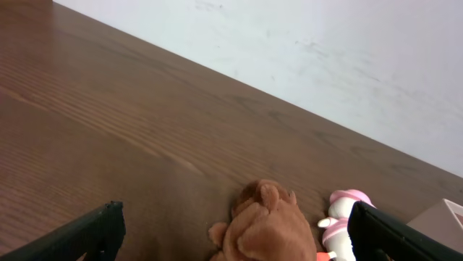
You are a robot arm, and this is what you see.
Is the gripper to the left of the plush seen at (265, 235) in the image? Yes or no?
yes
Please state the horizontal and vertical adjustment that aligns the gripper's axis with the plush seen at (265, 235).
right 26 millimeters and down 80 millimeters
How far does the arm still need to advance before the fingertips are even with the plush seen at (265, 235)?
57 millimeters
